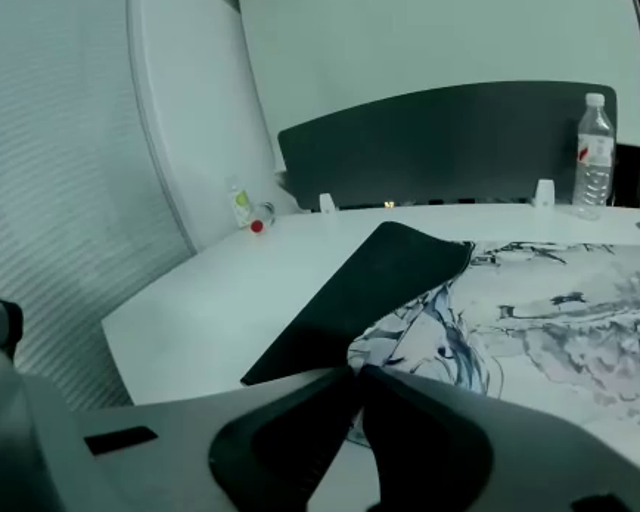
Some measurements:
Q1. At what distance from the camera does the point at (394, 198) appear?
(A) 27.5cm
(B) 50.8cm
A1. B

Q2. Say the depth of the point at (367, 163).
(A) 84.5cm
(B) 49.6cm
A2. B

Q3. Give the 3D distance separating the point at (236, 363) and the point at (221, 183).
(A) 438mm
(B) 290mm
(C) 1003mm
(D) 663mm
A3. D

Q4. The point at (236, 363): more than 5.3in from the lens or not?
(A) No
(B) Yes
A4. B

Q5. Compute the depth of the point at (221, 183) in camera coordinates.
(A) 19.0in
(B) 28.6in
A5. B

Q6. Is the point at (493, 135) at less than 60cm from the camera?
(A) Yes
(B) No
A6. A

